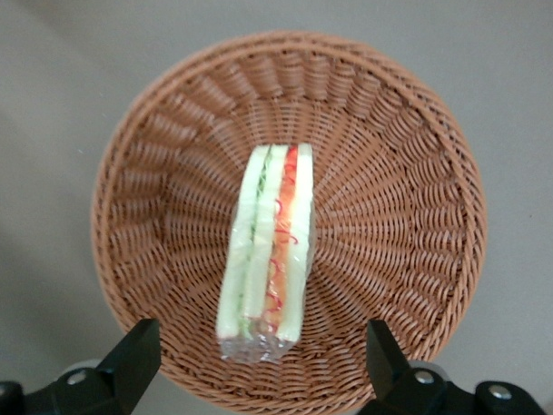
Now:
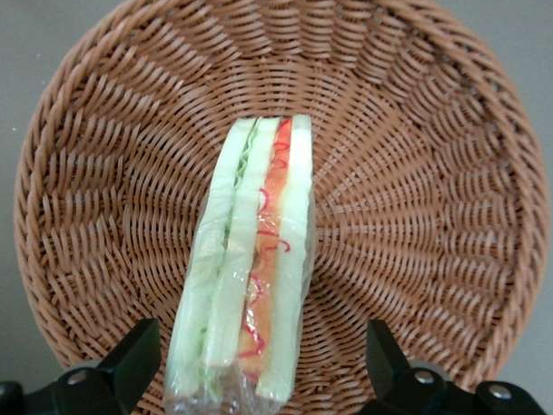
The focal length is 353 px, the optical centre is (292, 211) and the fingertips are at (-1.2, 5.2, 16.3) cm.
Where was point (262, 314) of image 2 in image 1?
[280, 285]
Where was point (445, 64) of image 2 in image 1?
[410, 109]
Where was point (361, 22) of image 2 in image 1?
[349, 77]
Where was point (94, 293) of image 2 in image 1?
[145, 278]
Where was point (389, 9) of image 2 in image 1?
[368, 70]
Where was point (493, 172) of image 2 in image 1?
[447, 187]
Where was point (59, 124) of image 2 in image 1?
[126, 151]
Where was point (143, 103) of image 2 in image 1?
[184, 133]
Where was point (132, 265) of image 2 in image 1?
[171, 257]
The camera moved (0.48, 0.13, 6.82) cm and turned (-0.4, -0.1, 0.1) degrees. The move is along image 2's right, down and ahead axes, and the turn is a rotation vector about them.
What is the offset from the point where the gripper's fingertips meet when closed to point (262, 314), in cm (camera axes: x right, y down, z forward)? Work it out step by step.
Same point in image 1: (280, 285)
Lens distortion: small
Without the rotation = (280, 285) rotated by (0.4, 0.1, -0.1) degrees = (281, 282)
Disparity in y = 282 - 314 = -32 px
Pixels from centre = 282 - 211 = 71 px
Depth = (focal length × move down - pixels from centre × move ahead) / disparity = (353 × 0.13 - 71 × 6.82) / (-32) = (45.89 - 484.22) / (-32) = -438.33 / (-32) = 13.7 cm
Right of the camera = (x - centre x) × depth / focal length = (262 - 292) × 13.7 / 353 = -1.2 cm
Down from the camera = (y - centre y) × depth / focal length = (314 - 211) × 13.7 / 353 = 4.0 cm
Offset = (right, down, depth) - fingertips = (-1.2, 4.0, 13.7) - (-1.2, 5.2, 16.3) = (0.0, -1.2, -2.6) cm
Between the fingers? maybe
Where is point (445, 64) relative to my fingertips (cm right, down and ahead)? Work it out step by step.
Same point in image 1: (410, 109)
Lens distortion: small
Without the rotation = (410, 109) rotated by (0.4, 0.1, -0.1) degrees = (411, 106)
Disparity in y = 106 - 64 = 42 px
Pixels from centre = 106 - 211 = -105 px
Depth = (focal length × move down - pixels from centre × move ahead) / disparity = (353 × 0.13 - (-105) × 6.82) / 42 = (45.89 - (-716.1)) / 42 = 761.99 / 42 = 18.1 cm
Right of the camera = (x - centre x) × depth / focal length = (445 - 292) × 18.1 / 353 = 7.8 cm
Down from the camera = (y - centre y) × depth / focal length = (64 - 211) × 18.1 / 353 = -7.5 cm
Offset = (right, down, depth) - fingertips = (7.8, -7.5, 18.1) - (-1.2, 5.2, 16.3) = (9.0, -12.7, 1.8) cm
Between the fingers? no
